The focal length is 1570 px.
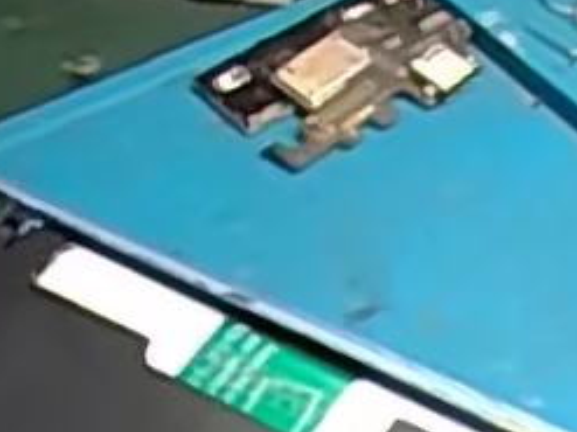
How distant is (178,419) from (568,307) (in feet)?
0.185

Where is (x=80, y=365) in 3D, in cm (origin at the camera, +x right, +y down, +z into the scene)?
(-2.7, 1.9, 20.6)

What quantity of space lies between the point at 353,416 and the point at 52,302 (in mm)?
44

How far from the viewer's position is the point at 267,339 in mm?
207

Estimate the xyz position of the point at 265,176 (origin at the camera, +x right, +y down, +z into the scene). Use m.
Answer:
(-0.004, -0.006, 0.241)

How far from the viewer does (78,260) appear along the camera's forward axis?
0.716ft

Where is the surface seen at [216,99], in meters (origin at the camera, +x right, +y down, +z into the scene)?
(-0.012, -0.019, 0.250)

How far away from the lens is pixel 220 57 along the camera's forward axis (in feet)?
0.846

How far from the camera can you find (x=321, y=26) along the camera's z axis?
0.260 metres

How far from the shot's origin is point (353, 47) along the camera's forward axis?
255 mm

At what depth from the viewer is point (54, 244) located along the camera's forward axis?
0.220m

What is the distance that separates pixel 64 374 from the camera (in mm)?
204

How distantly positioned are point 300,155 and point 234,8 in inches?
1.48

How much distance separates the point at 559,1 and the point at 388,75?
3.7 cm

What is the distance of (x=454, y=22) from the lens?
0.854 ft

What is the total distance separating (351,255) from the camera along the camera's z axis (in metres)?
0.228
